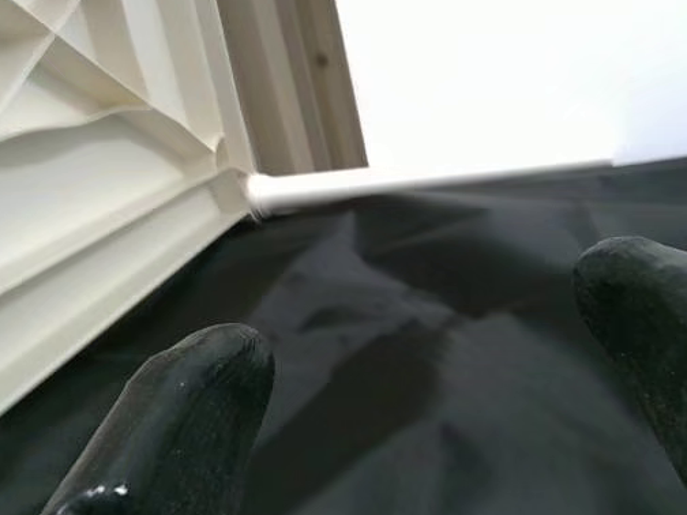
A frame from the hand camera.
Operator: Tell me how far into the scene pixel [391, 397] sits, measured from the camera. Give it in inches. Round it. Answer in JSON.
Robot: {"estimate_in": 11}
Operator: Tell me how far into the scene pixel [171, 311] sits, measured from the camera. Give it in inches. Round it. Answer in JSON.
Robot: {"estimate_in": 16}
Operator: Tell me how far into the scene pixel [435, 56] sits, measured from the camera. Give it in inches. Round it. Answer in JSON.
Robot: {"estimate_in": 23}
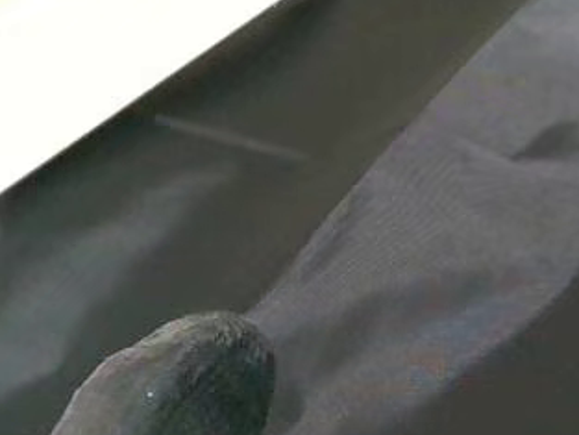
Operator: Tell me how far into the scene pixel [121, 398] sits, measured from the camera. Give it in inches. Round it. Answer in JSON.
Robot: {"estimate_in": 3}
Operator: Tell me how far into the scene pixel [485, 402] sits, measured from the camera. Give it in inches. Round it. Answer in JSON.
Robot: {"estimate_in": 5}
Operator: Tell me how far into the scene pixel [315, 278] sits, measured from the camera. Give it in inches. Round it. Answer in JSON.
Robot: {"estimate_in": 7}
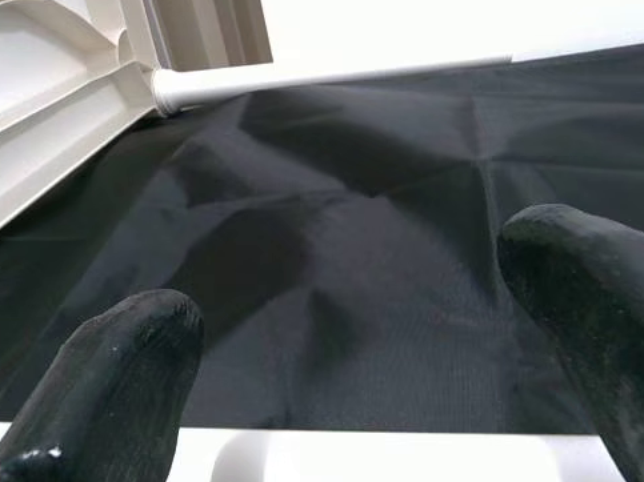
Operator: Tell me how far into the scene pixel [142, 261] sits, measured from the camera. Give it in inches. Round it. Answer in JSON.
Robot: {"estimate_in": 12}
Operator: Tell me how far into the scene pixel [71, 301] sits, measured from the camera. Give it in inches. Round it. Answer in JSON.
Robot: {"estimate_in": 10}
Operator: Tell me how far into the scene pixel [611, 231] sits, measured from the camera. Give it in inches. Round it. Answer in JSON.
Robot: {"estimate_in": 3}
